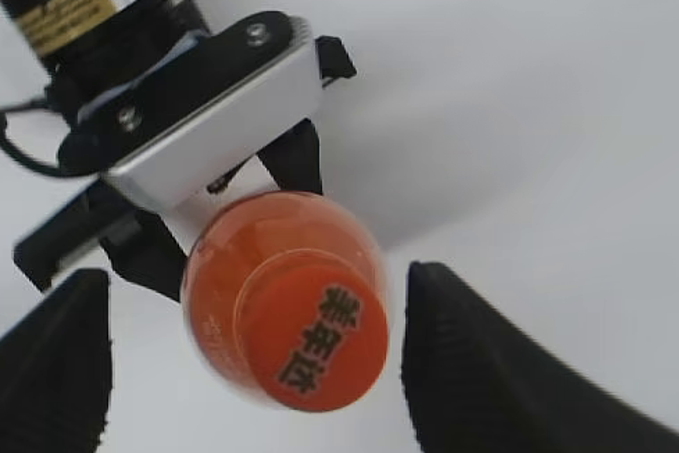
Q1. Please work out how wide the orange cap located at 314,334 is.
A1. 2.8 cm wide.

